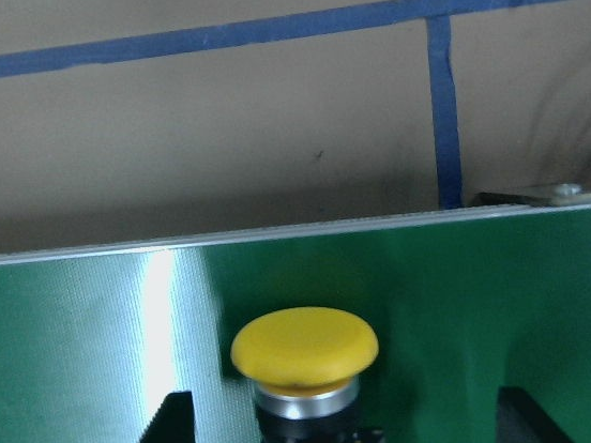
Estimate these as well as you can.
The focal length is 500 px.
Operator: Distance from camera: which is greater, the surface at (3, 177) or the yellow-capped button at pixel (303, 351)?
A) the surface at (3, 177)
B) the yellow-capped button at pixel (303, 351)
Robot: A
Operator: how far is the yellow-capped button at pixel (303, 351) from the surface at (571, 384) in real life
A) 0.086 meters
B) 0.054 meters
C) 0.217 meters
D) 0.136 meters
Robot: A
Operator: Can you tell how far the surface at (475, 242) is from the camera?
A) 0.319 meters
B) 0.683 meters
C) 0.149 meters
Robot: C
